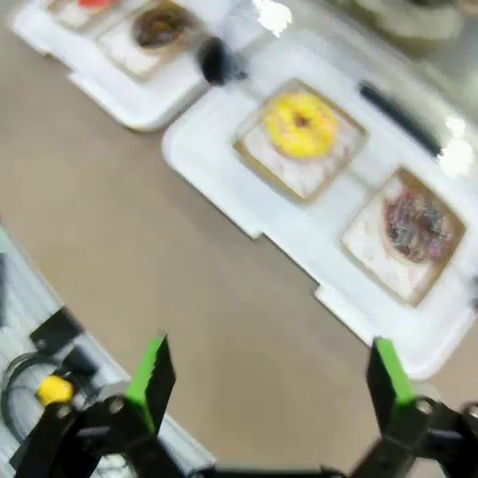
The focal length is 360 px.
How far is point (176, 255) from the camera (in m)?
0.459
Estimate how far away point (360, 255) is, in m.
0.447
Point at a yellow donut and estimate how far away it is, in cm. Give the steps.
Pixel: (300, 123)
Endpoints: (264, 126), (337, 126)
Size in pixels = 337 - 264 = 73 px
True size ≈ 9.8 cm
Distance = focal length · true size / size in pixels = 360 · 9.8 / 73 = 48.3 cm
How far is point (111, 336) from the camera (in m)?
0.441
